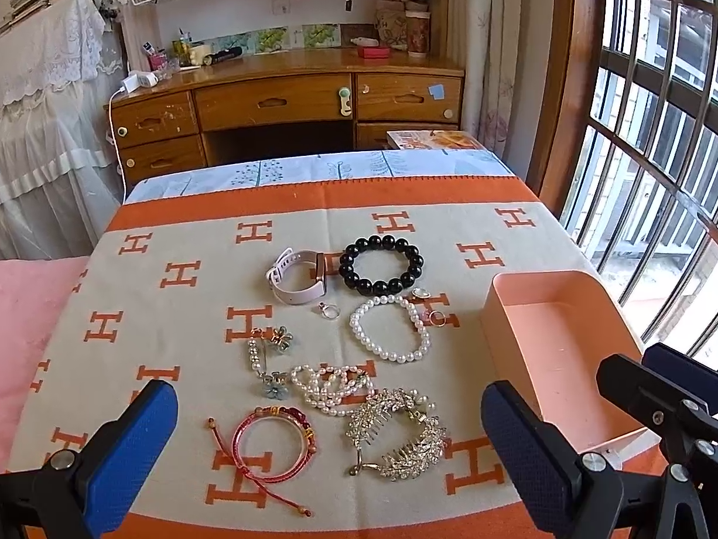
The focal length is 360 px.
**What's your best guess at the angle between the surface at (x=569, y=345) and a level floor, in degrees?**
1

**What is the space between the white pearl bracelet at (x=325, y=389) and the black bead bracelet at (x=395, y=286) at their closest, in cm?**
8.5

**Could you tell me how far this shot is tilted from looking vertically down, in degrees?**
48

